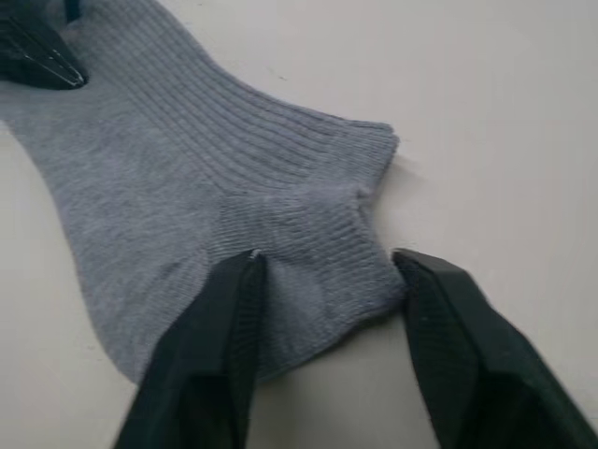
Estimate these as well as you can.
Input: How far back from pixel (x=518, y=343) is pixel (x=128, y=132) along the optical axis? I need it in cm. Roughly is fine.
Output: 7 cm
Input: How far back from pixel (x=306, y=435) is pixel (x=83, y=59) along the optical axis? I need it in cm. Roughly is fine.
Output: 6 cm
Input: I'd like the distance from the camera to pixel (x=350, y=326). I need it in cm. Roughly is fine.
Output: 9 cm
